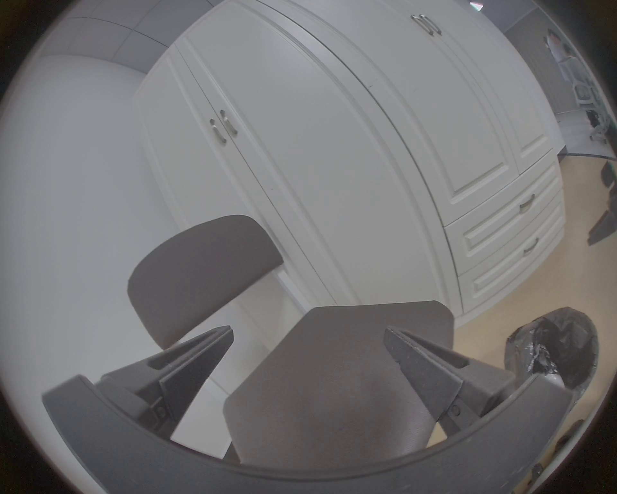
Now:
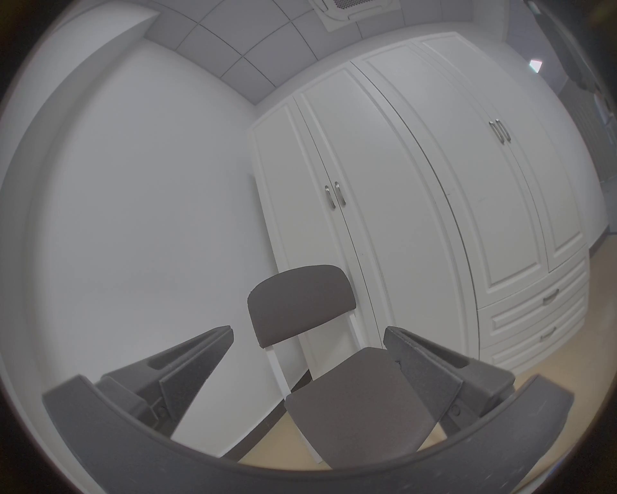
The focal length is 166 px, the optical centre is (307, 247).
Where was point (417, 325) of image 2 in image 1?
[370, 264]
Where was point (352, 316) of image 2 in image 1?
[282, 274]
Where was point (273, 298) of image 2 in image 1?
[155, 279]
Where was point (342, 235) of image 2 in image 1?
[242, 173]
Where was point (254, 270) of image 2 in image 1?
hidden
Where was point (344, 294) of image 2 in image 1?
[263, 248]
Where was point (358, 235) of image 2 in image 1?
[261, 166]
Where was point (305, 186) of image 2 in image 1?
[190, 130]
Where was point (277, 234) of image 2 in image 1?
[175, 200]
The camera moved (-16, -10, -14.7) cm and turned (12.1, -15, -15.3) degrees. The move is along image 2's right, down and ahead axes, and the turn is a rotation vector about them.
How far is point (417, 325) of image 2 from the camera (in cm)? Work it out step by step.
In image 1: (370, 264)
Lens distortion: too large to triangulate
Estimated depth ≈ 53.3 cm
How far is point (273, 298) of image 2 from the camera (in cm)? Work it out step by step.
In image 1: (155, 279)
Lens distortion: too large to triangulate
Estimated depth ≈ 49.3 cm
